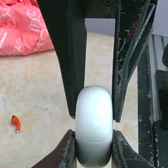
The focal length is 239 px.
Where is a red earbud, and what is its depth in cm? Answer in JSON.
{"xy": [16, 123], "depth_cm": 41.3}
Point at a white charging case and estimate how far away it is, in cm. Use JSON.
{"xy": [95, 113], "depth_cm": 12.6}
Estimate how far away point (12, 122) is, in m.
0.413
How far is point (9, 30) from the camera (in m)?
0.550
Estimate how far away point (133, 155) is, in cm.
10.2
